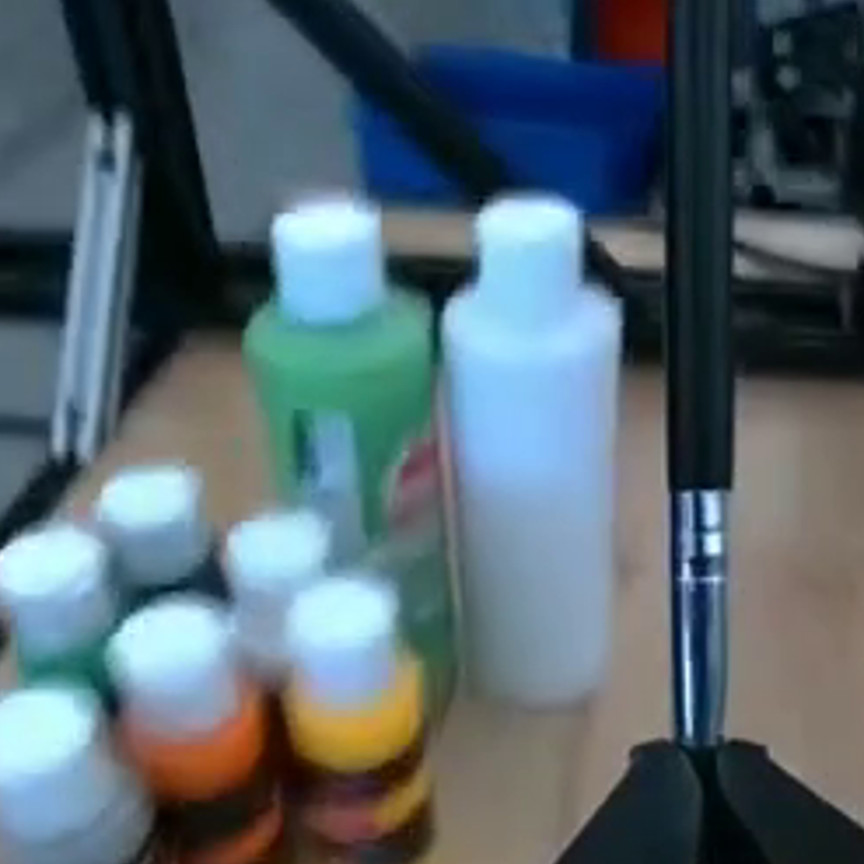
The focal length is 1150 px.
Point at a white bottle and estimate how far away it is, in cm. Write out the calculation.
Location: (533, 327)
Opposite edges: (452, 449), (613, 449)
Size in the image = 613 - 452 = 161 px
Physical size: about 4.5 cm
Depth = focal length * physical size / size in the image = 1150 * 4.5 / 161 = 32.1 cm
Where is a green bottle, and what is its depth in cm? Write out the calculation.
Location: (341, 348)
Opposite edges: (275, 464), (439, 451)
Size in the image = sqrt((439 - 275)^2 + (464 - 451)^2) = 165 px
Physical size: about 4.5 cm
Depth = focal length * physical size / size in the image = 1150 * 4.5 / 165 = 31.4 cm
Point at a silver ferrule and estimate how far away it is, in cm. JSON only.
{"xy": [697, 505], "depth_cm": 11.1}
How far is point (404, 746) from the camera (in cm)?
29.3
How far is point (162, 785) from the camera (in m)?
0.276
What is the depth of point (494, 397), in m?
0.305
